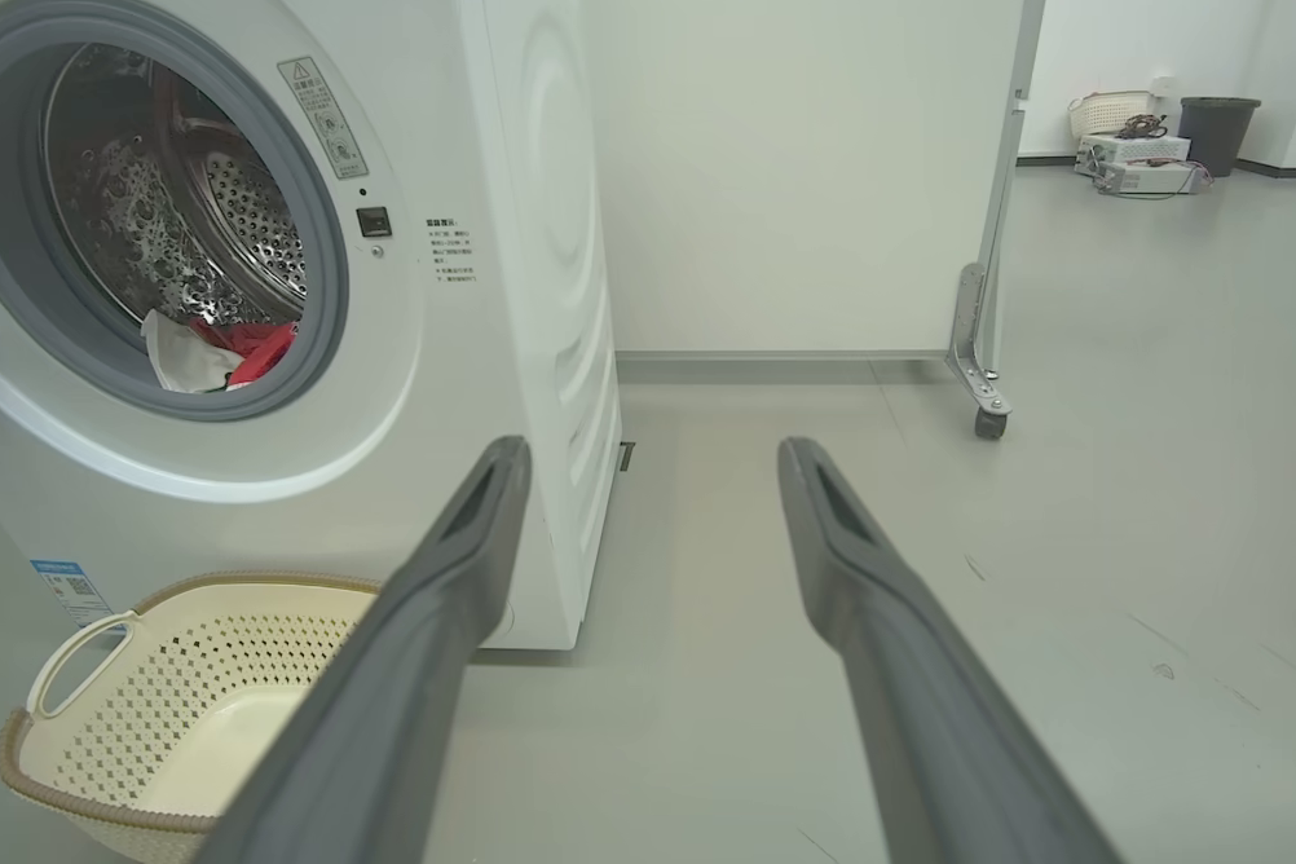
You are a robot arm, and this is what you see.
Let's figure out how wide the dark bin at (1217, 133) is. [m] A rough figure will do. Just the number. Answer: 0.2
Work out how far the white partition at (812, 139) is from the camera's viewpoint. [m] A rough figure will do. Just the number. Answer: 0.9
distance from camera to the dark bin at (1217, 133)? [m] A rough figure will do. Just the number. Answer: 2.2
